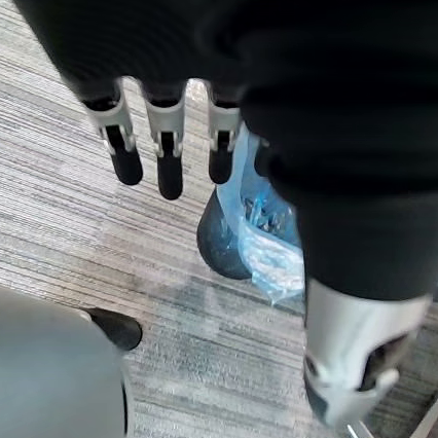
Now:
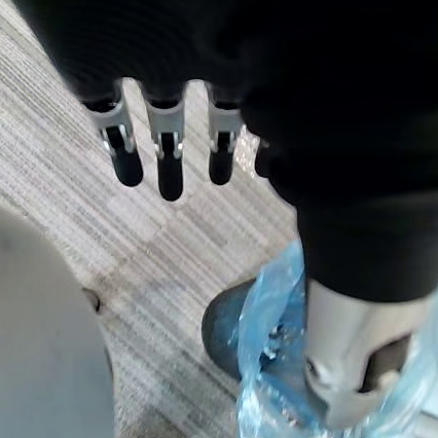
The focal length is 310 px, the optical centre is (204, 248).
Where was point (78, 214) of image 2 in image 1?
[36, 189]
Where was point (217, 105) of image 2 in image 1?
on the gripper
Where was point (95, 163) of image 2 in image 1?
[30, 136]
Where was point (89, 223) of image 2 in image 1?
[51, 194]
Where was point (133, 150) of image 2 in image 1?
on the gripper
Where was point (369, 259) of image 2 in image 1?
on the gripper
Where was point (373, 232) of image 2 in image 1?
on the gripper
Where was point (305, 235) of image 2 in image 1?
on the gripper
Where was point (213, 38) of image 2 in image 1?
on the gripper
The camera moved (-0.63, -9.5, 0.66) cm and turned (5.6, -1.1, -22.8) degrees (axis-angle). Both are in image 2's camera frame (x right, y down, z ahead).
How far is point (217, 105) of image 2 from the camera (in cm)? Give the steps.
Same point in image 1: it moves with the camera, so can't triangulate
Depth by eye ≈ 12.4 cm
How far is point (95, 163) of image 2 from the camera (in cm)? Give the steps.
Same point in image 1: (30, 136)
Lens distortion: small
Corrected for the turn = (30, 136) rotated by (-5.6, 1.1, 22.8) degrees = (92, 115)
Shift in y = 115 - 163 = -48 px
Pixels from centre = 115 - 248 = -133 px
Depth = (focal length * move down - pixels from centre * move ahead) / shift = (310 * (-9.5) - (-133) * 0.66) / (-48) = (-2945 - (-87.78)) / (-48) = -2857.22 / (-48) = 59.5 cm
